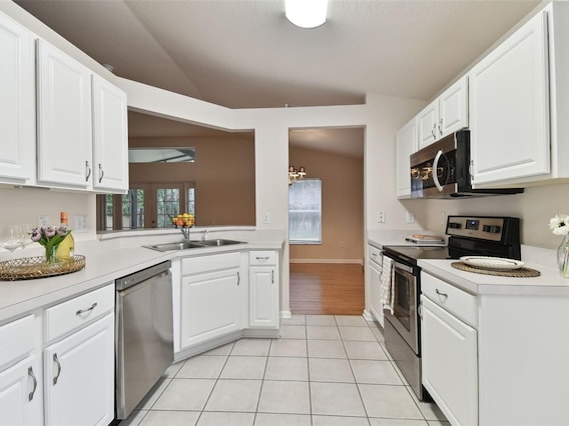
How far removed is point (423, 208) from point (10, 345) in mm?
3338

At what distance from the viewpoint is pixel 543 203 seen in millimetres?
1607

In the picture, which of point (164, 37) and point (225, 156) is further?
point (225, 156)

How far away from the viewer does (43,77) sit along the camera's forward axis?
1.42m

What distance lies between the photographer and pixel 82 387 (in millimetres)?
1244

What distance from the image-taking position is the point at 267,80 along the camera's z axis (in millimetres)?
3200

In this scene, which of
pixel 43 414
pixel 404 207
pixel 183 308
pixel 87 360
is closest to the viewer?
pixel 43 414

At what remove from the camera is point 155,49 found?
2785mm

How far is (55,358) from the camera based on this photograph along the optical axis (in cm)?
111

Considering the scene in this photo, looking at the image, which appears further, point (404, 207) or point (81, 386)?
point (404, 207)

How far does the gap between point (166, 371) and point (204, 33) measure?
2786 millimetres

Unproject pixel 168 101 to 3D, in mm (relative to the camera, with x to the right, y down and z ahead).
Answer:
(-1128, -1088, 2706)

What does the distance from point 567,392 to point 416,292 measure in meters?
0.77

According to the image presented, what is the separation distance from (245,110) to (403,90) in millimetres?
1715

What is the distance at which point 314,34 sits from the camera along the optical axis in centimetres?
220

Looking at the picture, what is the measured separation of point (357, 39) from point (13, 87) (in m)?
2.18

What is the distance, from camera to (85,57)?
199cm

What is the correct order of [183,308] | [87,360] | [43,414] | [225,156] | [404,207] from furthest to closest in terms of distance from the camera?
[225,156], [404,207], [183,308], [87,360], [43,414]

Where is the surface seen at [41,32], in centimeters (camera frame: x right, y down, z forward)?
(-146, -108, 165)

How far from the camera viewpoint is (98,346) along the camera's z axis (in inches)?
53.5

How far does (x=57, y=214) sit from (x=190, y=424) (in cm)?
157

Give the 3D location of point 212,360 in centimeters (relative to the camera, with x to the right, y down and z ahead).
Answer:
(-59, 122, 229)

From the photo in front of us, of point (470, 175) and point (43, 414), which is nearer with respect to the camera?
point (43, 414)
